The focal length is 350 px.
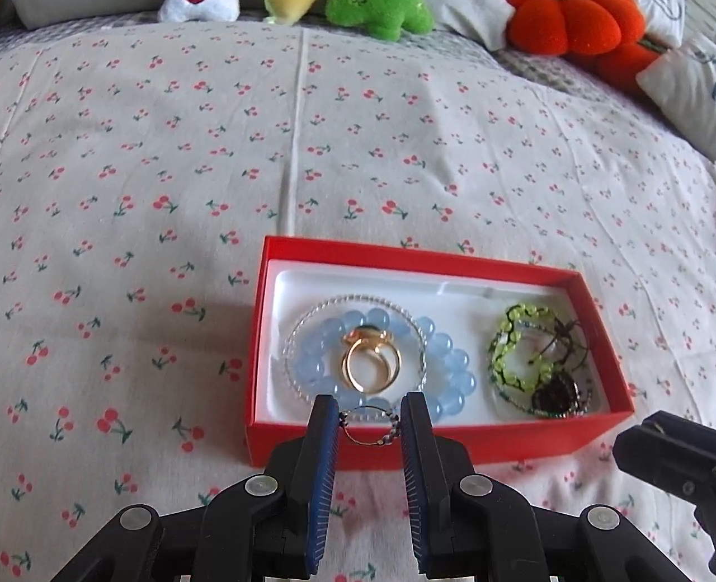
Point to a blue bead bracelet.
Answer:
(452, 365)

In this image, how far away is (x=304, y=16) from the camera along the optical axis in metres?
0.528

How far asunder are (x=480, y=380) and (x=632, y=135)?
1.592ft

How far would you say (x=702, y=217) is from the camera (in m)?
0.409

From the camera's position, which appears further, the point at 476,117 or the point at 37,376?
the point at 476,117

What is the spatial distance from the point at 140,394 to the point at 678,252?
0.508 m

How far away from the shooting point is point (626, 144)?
0.438 metres

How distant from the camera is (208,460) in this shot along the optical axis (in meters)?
0.168

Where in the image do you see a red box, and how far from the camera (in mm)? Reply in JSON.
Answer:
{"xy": [587, 429], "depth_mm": 168}

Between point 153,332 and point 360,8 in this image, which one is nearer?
point 153,332

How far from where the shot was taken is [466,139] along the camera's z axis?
36.6cm

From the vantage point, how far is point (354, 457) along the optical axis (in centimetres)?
17.0

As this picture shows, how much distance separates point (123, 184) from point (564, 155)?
430 mm

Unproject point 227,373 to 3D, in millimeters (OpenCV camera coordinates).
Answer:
(-66, 42, 199)

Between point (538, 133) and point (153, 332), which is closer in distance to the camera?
point (153, 332)

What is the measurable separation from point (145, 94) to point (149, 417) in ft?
0.968

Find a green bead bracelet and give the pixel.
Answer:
(508, 359)

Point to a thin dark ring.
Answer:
(368,425)

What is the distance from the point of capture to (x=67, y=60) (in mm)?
305

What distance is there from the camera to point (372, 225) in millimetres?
276

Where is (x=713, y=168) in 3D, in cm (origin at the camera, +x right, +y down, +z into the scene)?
(56.5, -19.8, 45.1)
